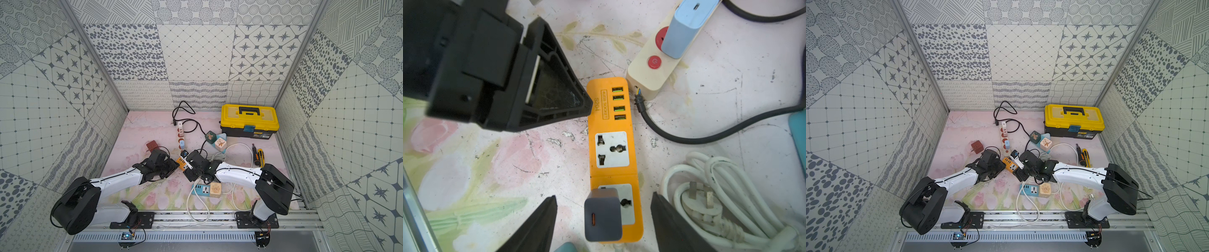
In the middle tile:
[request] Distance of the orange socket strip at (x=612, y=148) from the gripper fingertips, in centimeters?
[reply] about 6.1 centimeters
